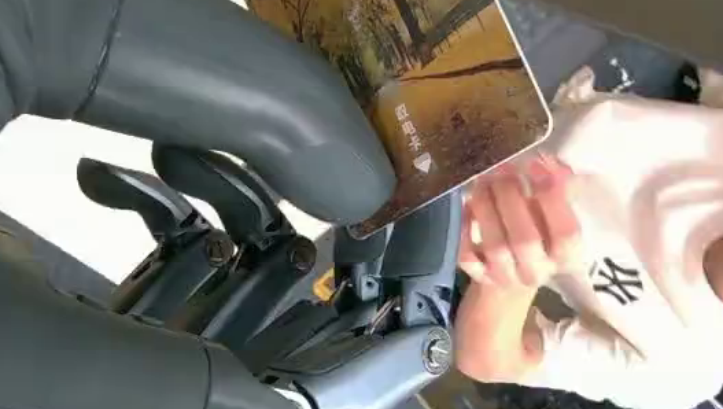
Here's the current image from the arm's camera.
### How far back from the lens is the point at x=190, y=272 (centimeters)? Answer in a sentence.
The point at x=190, y=272 lies at roughly 15.5 centimeters from the camera.

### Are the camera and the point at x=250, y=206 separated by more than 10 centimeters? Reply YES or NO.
YES

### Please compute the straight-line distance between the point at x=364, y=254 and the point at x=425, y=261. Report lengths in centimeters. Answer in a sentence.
Between the point at x=364, y=254 and the point at x=425, y=261, the distance is 1.5 centimeters.

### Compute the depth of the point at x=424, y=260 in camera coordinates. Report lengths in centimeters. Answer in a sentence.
Seen from the camera, the point at x=424, y=260 lies at a depth of 13.4 centimeters.

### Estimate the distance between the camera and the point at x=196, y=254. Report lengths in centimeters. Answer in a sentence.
Measured from the camera, the point at x=196, y=254 is 15.7 centimeters away.

